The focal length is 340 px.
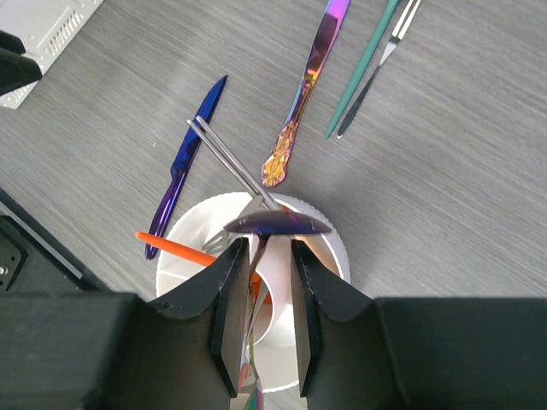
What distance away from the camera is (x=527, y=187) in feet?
0.894

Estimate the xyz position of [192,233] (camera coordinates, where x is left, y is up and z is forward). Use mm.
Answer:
(69, -24, 280)

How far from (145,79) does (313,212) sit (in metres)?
0.245

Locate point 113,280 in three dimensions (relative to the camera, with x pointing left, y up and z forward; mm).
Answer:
(191, -90, 393)

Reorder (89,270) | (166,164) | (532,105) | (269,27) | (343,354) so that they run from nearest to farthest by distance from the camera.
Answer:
(343,354), (532,105), (269,27), (166,164), (89,270)

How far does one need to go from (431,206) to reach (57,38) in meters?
0.442

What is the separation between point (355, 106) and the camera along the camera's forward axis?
0.307 metres

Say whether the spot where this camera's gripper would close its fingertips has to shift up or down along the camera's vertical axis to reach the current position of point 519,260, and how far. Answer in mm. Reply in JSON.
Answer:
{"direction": "down", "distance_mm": 29}

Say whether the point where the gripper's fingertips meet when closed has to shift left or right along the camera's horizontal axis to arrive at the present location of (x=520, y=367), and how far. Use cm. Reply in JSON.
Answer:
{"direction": "right", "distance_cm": 2.5}

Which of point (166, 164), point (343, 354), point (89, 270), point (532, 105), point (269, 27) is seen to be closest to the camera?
point (343, 354)

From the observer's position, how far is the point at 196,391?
0.064 meters

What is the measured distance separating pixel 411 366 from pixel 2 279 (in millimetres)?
545

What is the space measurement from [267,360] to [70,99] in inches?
14.63

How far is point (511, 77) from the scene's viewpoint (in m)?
0.273

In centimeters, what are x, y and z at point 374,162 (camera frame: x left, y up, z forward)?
(-9.1, 3.8, 30.5)

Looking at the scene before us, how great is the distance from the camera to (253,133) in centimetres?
33.6

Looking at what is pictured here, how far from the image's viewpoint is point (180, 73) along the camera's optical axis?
1.169ft

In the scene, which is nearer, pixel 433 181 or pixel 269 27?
pixel 433 181

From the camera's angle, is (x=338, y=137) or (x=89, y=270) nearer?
(x=338, y=137)

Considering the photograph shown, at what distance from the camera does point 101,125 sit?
388 millimetres

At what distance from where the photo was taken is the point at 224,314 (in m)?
0.077

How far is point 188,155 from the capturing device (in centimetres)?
35.4

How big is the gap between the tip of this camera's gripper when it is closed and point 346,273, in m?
0.137

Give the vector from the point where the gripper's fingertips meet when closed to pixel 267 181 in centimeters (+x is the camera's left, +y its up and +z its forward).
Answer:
(0.5, 4.1, 18.2)

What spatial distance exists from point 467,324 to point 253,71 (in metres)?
0.336

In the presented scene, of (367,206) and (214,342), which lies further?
(367,206)

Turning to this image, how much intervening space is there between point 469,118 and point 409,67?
0.068 m
